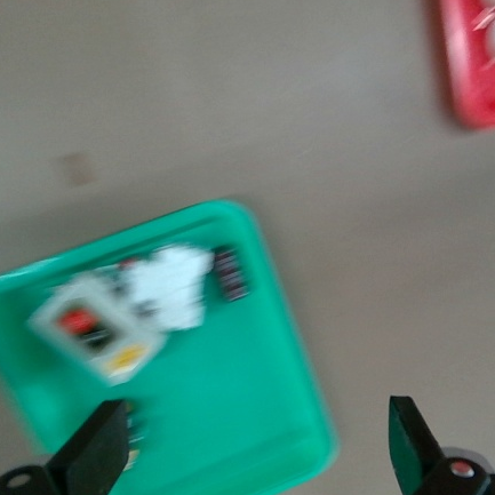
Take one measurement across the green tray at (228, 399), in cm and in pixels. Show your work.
Physical size ≈ 27.2 cm
Edges: (28, 425), (295, 328)
Apparent size = √((295 - 28)² + (425 - 328)²) = 284 px
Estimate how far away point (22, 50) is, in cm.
37.7
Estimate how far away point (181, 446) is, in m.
0.484
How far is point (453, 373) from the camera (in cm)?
53.8
